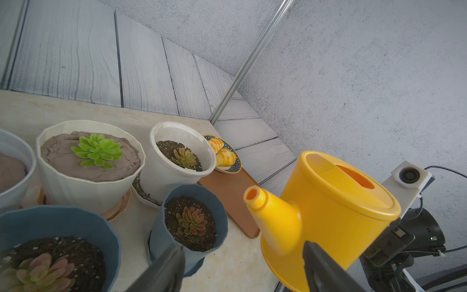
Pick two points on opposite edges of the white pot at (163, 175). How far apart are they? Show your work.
Physical size ≈ 14.0 cm
Edge pixels: (154, 126), (185, 183)
Size in pixels = sqrt((185 - 154)^2 + (183 - 126)^2) = 65 px
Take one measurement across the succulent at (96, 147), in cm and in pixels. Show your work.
Physical size ≈ 5.2 cm
Edge pixels: (95, 165), (98, 134)
Size in pixels = sqrt((98 - 95)^2 + (165 - 134)^2) = 31 px
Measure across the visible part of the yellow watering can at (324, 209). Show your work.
Physical size ≈ 14.2 cm
Edge pixels: (262, 251), (372, 179)
Size in pixels = sqrt((372 - 262)^2 + (251 - 179)^2) = 131 px
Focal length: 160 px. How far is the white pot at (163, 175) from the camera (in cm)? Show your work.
Depth = focal length * physical size / size in pixels = 160 * 14.0 / 65 = 34.5 cm
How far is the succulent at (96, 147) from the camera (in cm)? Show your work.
Depth = focal length * physical size / size in pixels = 160 * 5.2 / 31 = 26.8 cm
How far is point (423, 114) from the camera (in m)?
0.501
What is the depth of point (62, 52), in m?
0.387
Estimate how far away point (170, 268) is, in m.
0.075
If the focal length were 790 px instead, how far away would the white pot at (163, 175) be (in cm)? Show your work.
Depth = focal length * physical size / size in pixels = 790 * 14.0 / 65 = 170.2 cm
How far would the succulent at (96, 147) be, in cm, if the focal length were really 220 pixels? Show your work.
Depth = focal length * physical size / size in pixels = 220 * 5.2 / 31 = 36.9 cm
